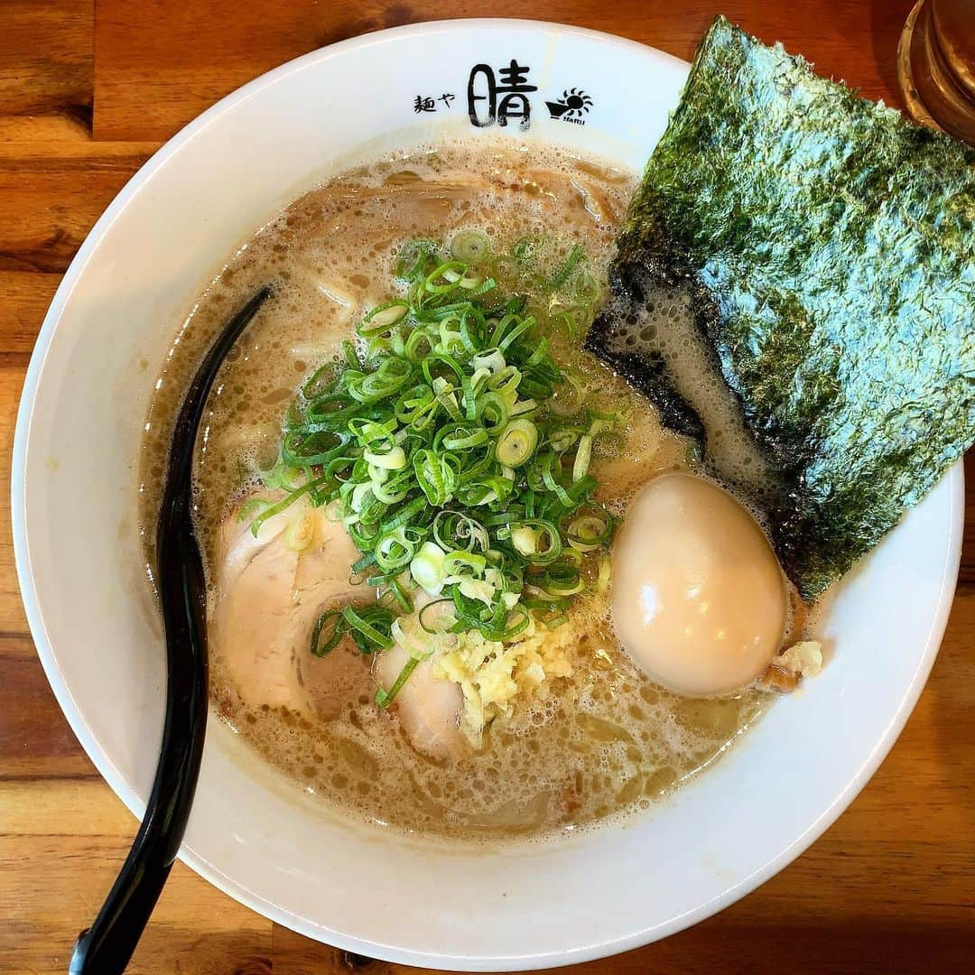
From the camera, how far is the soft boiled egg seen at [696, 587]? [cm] 26.6 centimetres.
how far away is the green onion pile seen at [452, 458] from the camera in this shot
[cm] 26.2 centimetres.
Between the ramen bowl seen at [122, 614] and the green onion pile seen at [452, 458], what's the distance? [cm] 8.7 centimetres.
